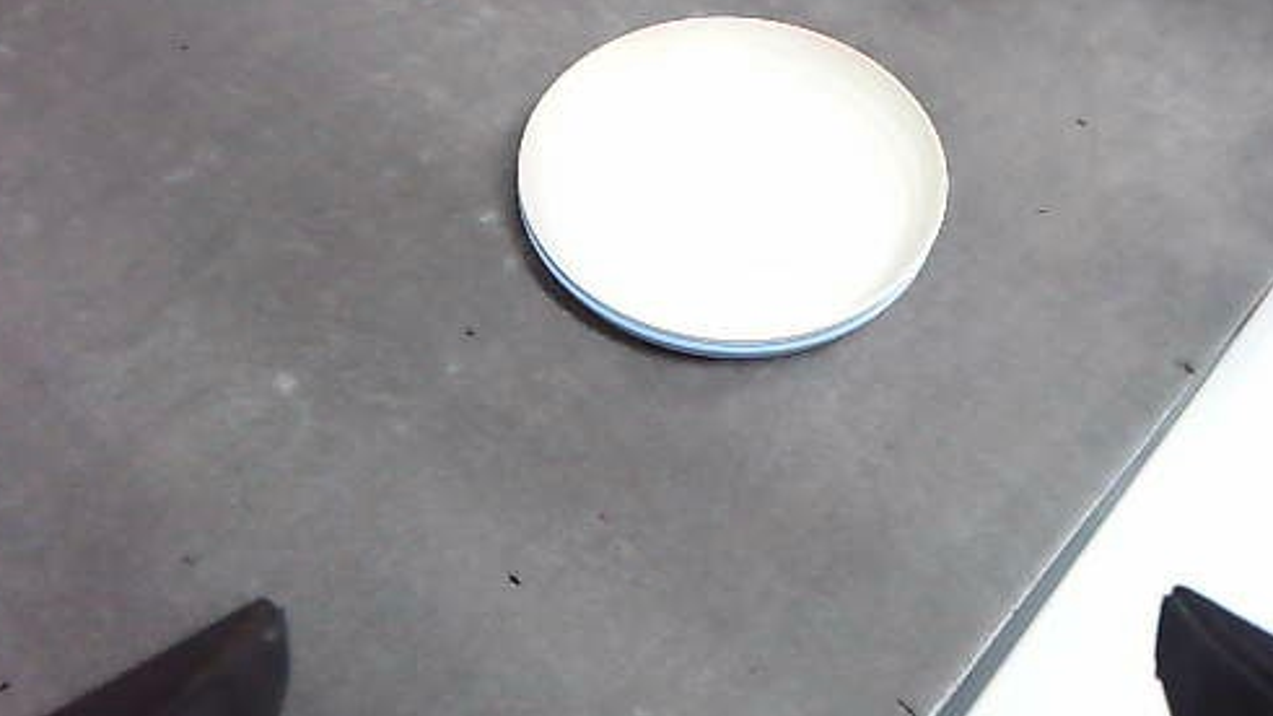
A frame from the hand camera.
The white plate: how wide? 20.5 cm
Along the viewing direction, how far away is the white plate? 57.3 cm
